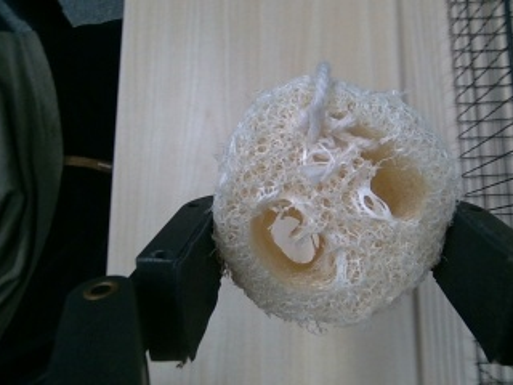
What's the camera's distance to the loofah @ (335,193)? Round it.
About 7 centimeters

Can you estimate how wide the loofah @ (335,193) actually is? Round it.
About 5 centimeters

